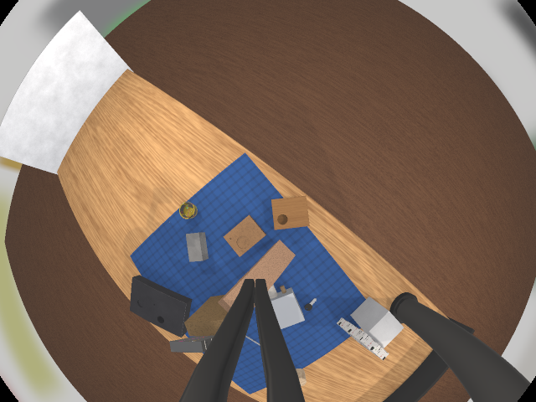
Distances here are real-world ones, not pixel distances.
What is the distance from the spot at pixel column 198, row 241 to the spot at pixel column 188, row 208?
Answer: 95 mm
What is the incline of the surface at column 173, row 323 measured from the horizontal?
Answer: 0 deg
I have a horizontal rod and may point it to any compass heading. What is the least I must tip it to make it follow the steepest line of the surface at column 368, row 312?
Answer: 90 deg
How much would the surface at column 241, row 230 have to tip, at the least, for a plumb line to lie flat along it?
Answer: 90 deg
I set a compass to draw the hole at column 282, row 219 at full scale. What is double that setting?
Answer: 22 mm
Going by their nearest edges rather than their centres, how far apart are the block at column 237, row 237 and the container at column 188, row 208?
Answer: 90 mm
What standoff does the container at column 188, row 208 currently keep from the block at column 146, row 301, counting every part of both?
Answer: 202 mm
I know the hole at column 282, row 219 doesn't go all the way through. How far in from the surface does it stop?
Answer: 18 mm
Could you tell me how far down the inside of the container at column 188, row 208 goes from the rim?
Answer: 20 mm
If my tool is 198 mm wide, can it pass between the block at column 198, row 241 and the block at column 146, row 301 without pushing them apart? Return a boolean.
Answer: false
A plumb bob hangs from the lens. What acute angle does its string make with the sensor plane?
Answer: 82 deg
